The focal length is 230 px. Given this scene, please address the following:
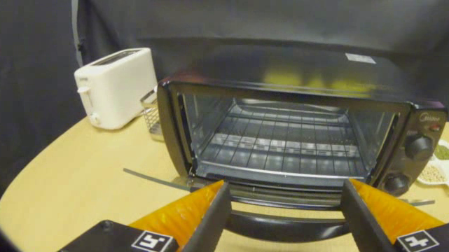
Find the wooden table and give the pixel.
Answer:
(64,179)

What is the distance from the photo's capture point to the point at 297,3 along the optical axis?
1.578 feet

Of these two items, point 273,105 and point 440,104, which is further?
point 273,105

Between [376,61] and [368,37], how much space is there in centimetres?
24.2

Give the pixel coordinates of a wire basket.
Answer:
(152, 113)

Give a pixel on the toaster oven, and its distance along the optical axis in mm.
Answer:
(295, 124), 421 mm

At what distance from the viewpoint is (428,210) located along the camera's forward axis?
22.4 cm

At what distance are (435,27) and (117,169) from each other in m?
0.909

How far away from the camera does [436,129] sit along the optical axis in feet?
0.561

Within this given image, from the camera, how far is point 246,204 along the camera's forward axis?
32.8cm

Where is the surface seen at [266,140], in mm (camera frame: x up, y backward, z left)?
(-30, -384, -71)

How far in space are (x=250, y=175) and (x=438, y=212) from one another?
323 mm

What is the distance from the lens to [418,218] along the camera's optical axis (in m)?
0.071

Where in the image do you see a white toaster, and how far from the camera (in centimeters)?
(114,87), 47.7 centimeters

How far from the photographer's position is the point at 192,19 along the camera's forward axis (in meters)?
0.582

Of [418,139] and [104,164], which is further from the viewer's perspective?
[104,164]

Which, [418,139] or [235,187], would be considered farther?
[235,187]

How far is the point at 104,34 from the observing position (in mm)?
693

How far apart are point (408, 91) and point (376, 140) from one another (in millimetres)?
87

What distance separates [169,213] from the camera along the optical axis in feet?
0.380

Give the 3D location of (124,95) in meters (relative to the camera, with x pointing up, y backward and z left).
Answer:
(0.075, -0.516, 0.254)
